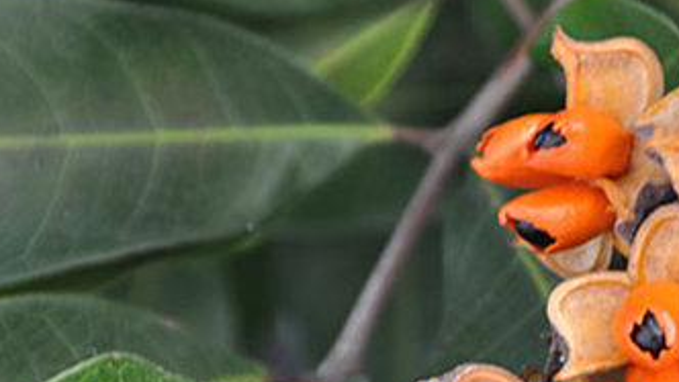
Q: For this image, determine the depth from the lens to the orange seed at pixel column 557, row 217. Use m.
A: 0.238 meters
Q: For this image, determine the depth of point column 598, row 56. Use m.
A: 0.245 meters
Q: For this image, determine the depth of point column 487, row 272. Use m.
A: 0.299 meters
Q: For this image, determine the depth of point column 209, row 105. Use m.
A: 0.310 meters
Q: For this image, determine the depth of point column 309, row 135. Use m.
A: 0.322 meters
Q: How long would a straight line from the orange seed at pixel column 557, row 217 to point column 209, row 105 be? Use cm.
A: 8.8 centimeters
